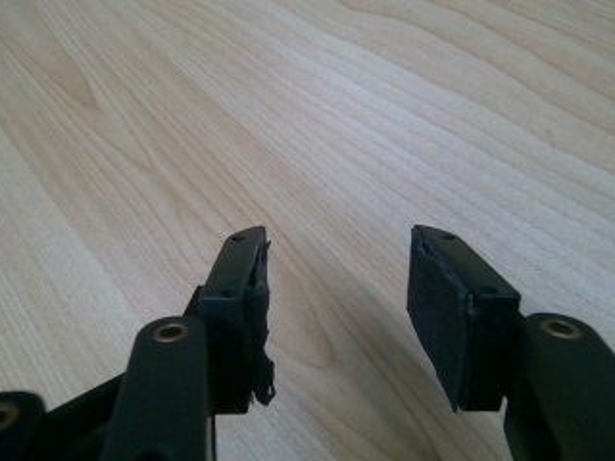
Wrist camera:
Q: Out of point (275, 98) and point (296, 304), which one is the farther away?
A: point (275, 98)
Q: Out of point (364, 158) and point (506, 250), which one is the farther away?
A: point (364, 158)
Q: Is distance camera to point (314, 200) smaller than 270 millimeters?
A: Yes.
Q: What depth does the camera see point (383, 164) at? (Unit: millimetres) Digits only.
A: 147
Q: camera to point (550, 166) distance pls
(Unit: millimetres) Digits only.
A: 135
